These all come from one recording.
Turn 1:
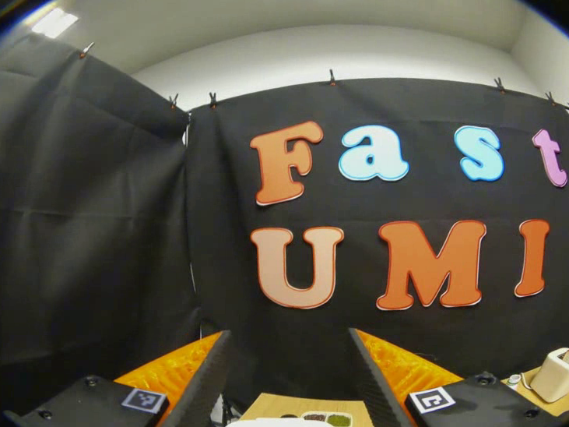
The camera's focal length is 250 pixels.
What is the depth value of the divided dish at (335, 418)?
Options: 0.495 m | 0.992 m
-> 0.495 m
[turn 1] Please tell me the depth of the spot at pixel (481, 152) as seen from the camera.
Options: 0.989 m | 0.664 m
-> 0.664 m
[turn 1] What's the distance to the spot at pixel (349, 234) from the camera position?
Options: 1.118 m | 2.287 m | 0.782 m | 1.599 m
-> 0.782 m
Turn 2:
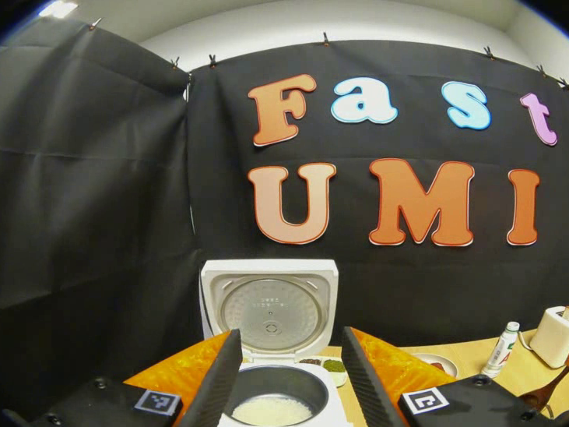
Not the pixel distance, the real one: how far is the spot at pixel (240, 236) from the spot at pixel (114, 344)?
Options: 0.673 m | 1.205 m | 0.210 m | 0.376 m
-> 0.673 m
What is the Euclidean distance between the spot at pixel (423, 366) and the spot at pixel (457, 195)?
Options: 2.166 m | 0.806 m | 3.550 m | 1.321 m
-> 0.806 m
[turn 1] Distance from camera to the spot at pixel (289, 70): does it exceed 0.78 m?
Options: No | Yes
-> Yes
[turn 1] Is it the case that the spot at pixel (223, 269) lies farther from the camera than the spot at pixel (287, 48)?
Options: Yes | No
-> No
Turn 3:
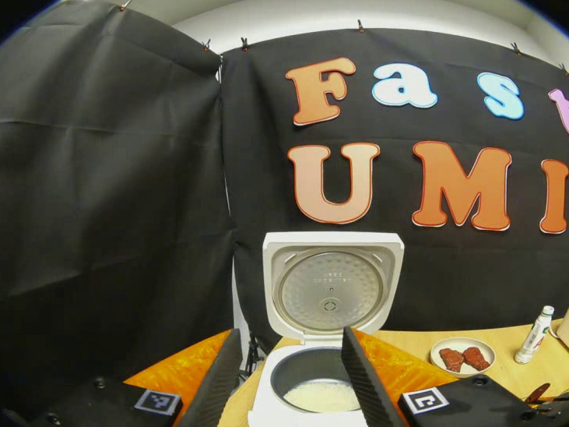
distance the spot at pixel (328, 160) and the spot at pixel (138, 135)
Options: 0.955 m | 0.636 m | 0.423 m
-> 0.636 m
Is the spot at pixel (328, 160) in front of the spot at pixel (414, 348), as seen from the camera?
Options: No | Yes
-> No
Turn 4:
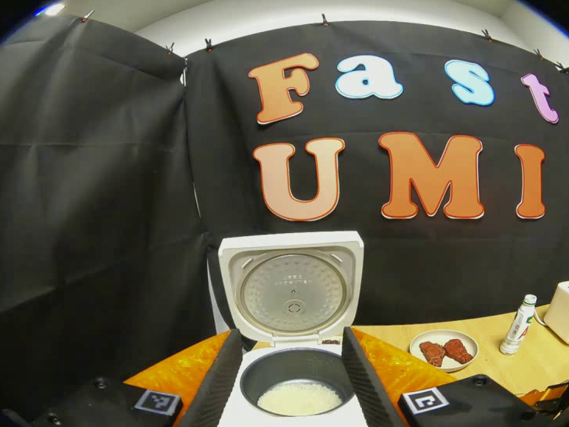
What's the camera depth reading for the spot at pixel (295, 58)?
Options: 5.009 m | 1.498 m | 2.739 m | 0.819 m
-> 0.819 m
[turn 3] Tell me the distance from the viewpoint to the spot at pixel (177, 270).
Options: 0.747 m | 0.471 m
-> 0.747 m
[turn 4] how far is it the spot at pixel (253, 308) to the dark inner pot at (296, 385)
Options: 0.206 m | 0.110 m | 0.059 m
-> 0.206 m
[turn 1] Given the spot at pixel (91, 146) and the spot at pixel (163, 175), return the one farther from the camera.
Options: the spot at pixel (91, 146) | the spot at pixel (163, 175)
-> the spot at pixel (163, 175)
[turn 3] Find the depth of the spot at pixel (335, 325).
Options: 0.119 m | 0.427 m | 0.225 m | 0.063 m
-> 0.427 m
